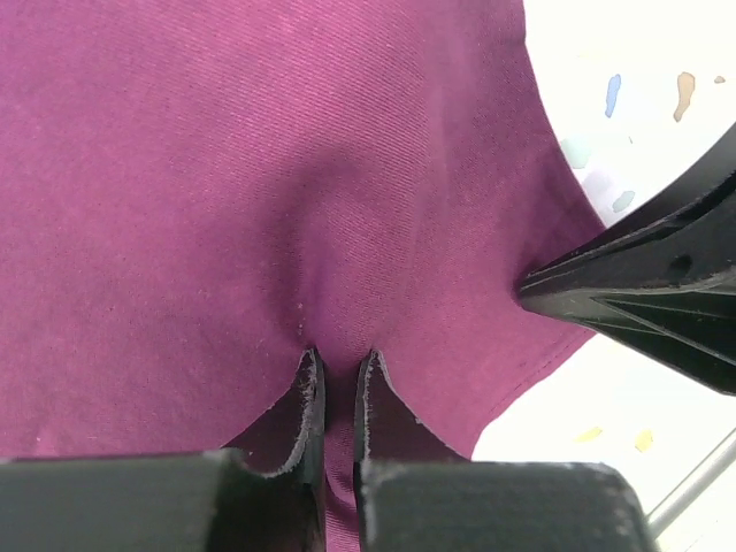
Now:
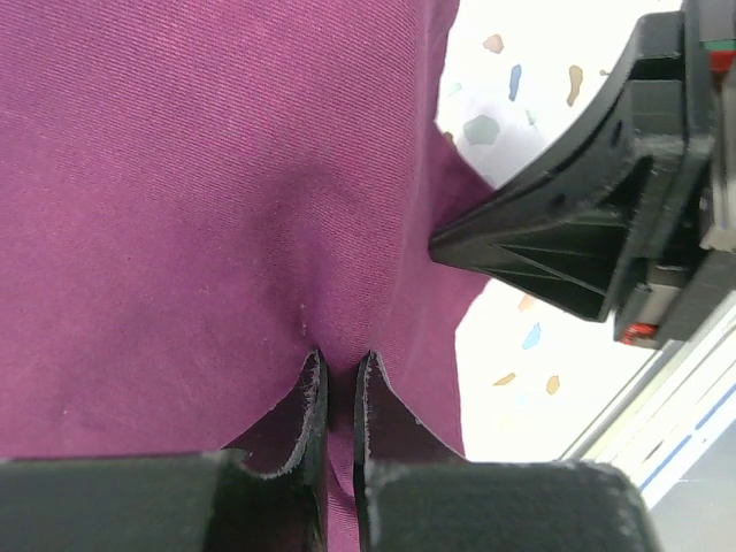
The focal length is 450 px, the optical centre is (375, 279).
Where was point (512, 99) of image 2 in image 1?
[608, 115]
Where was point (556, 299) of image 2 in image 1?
[672, 360]
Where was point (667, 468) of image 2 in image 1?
out of view
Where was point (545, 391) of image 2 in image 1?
[634, 448]
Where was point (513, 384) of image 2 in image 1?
[598, 439]
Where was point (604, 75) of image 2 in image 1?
[721, 83]
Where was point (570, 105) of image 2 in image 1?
[678, 119]
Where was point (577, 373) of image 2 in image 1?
[673, 427]
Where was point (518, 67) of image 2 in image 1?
[617, 77]
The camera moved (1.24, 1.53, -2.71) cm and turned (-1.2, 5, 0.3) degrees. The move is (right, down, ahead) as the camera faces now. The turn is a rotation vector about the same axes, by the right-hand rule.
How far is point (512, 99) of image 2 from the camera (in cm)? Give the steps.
Same point in image 1: (608, 115)
Lens distortion: small
With the camera's turn undone = (608, 115) rotated by (1.2, -5, -0.3) degrees = (561, 110)
Parallax in x = 561 - 512 = 49 px
Pixels from centre = 561 - 375 = 186 px
Depth = (focal length * move right - pixels from centre * move ahead) / parallax = (450 * 1.24 - 186 * (-2.71)) / 49 = (558 - (-504.06)) / 49 = 1062.06 / 49 = 21.7 cm
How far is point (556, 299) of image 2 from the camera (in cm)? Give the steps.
Same point in image 1: (672, 360)
Lens distortion: small
With the camera's turn undone = (672, 360) rotated by (1.2, -5, -0.3) degrees = (618, 345)
Parallax in x = 618 - 556 = 62 px
Pixels from centre = 618 - 375 = 243 px
Depth = (focal length * move right - pixels from centre * move ahead) / parallax = (450 * 1.24 - 243 * (-2.71)) / 62 = (558 - (-658.53)) / 62 = 1216.53 / 62 = 19.6 cm
